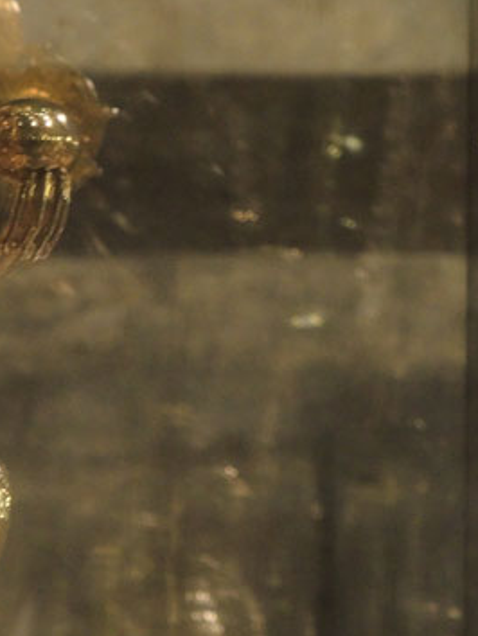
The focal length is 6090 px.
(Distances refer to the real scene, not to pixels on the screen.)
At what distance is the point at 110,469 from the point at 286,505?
27cm

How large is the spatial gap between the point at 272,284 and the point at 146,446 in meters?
0.31

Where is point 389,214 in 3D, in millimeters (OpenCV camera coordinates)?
(222, -153, 9013)

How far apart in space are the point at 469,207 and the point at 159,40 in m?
0.52

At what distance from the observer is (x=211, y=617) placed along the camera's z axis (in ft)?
28.9

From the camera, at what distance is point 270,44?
9.07m

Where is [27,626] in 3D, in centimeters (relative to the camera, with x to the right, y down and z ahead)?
(-30, 44, 876)

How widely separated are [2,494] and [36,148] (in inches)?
17.9

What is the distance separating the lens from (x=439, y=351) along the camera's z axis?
898 centimetres

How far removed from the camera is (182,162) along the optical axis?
8.99 metres

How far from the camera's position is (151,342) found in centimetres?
896

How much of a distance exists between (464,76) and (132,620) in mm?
971

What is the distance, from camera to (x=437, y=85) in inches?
357

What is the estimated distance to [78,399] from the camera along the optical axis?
8.89m

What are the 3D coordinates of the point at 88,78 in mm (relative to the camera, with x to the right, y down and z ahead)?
(-219, -350, 8889)

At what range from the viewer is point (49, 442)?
29.1ft

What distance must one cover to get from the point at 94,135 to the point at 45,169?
2.03ft

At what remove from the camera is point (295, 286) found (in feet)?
29.4
